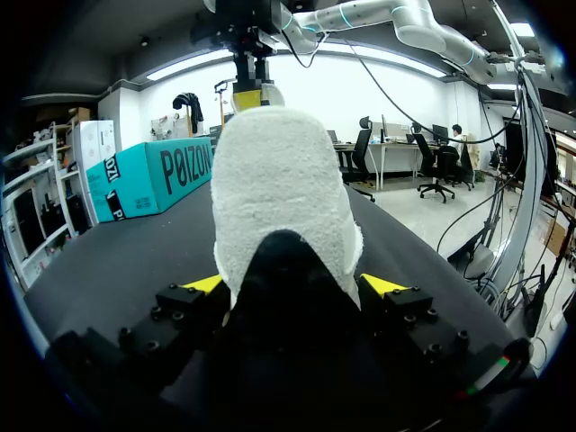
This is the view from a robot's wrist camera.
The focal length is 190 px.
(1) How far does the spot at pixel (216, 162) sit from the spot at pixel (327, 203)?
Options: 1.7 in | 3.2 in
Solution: 1.7 in
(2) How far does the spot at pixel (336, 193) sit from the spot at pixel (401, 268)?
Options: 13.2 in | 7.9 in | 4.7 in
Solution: 4.7 in
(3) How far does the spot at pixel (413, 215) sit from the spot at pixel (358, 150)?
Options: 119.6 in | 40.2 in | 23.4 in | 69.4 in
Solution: 40.2 in
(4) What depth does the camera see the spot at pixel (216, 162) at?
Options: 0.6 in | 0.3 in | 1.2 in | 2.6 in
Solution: 2.6 in
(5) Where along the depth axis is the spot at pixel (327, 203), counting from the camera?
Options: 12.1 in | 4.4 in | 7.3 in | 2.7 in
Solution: 2.7 in
